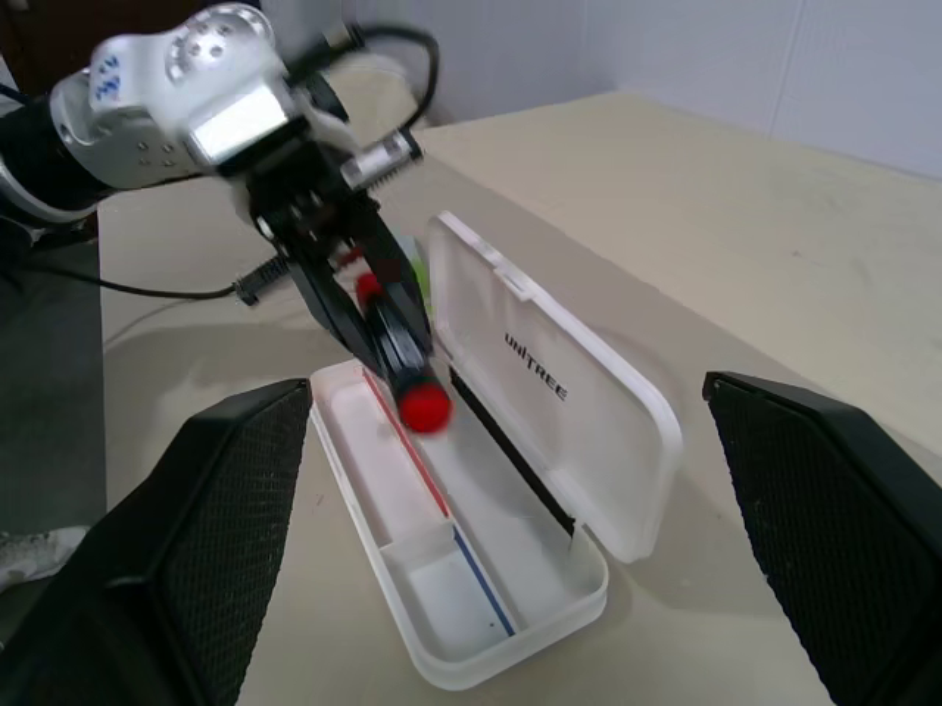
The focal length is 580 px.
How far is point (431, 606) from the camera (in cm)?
24.0
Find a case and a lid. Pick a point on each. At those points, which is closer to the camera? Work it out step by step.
Case: at (479, 515), depth ≈ 27.4 cm
Lid: at (593, 427), depth ≈ 22.9 cm
Comparison: 22.9 < 27.4
Closer: lid
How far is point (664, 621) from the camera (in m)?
0.229
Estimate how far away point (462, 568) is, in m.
0.252
